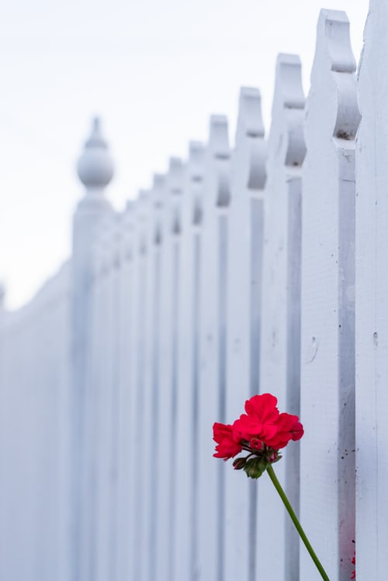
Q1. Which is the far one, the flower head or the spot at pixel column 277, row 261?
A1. spot at pixel column 277, row 261

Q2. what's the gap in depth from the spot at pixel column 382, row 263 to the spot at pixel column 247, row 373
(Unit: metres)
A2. 0.33

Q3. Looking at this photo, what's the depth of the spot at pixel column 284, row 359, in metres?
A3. 1.22

